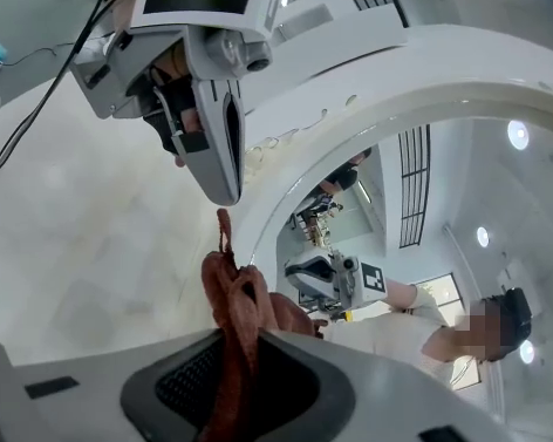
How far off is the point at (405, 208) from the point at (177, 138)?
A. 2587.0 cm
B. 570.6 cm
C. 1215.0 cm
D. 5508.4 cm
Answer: B. 570.6 cm
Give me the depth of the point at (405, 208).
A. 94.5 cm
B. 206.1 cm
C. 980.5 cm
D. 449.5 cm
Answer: D. 449.5 cm
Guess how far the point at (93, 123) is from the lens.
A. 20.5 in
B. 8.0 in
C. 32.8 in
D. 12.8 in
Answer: B. 8.0 in
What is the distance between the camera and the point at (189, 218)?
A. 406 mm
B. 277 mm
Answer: B. 277 mm
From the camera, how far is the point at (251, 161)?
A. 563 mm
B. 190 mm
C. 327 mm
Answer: C. 327 mm
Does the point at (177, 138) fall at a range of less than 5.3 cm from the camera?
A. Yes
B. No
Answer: B. No
